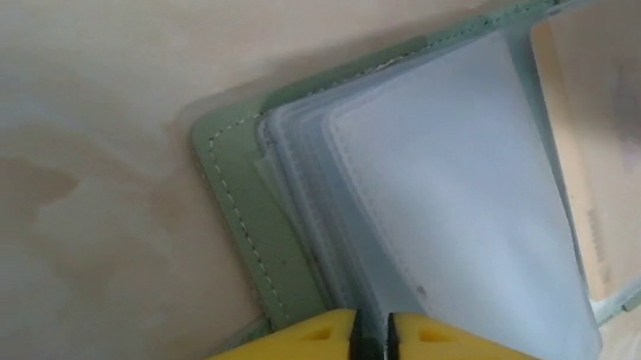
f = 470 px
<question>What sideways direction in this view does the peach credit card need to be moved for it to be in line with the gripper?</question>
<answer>left</answer>
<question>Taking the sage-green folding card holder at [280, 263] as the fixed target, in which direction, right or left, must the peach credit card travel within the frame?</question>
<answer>left</answer>
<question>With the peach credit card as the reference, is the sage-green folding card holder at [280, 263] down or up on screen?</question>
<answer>down</answer>
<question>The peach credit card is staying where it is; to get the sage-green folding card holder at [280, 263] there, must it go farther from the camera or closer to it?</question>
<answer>farther</answer>
